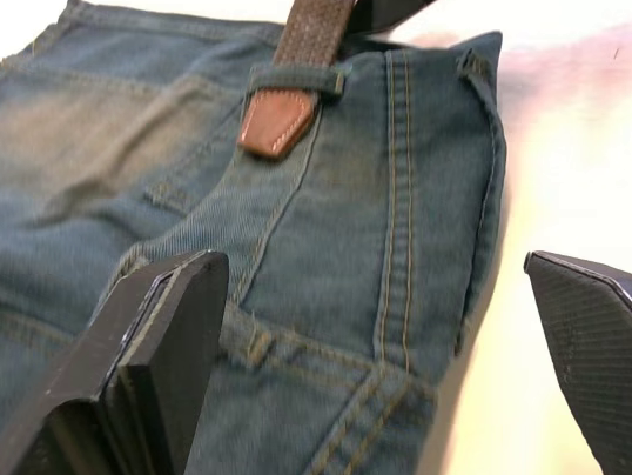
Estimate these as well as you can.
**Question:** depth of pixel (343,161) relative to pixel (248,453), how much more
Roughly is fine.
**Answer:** 78 millimeters.

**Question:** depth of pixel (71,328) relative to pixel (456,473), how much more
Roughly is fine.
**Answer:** 38 millimeters.

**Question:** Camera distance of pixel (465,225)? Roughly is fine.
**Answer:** 174 millimeters.

